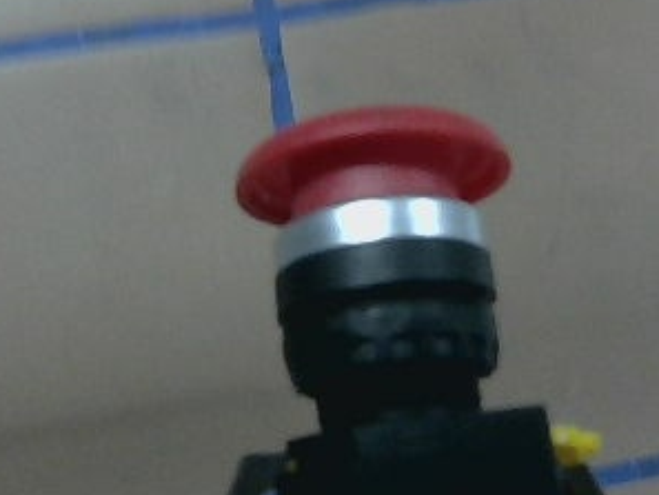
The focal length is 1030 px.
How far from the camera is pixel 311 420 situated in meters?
0.472

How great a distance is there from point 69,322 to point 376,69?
17.9 centimetres

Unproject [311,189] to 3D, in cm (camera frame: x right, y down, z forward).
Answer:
(-0.3, -0.9, 16.0)

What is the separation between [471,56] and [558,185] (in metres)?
0.073

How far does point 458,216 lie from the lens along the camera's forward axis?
15.7cm

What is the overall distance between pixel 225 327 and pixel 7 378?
9.7cm

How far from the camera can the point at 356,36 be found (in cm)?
46.9

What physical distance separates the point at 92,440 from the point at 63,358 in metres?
0.038

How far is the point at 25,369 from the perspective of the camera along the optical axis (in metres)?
0.463

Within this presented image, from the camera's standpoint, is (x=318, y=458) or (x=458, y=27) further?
(x=458, y=27)

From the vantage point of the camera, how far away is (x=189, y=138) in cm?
46.5

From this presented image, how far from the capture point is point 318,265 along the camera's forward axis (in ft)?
0.499

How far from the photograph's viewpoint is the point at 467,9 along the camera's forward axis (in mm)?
473

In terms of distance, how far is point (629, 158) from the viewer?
1.575 ft

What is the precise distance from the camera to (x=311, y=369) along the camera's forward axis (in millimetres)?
152

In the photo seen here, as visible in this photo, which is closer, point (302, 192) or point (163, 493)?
point (302, 192)

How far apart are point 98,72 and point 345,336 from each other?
34.3 centimetres

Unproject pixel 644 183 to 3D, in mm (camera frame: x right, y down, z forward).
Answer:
(148, -30, 481)

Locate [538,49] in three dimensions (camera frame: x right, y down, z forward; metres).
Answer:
(0.098, -0.093, 0.476)

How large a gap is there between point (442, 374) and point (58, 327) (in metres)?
0.344

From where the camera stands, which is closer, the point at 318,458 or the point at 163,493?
the point at 318,458
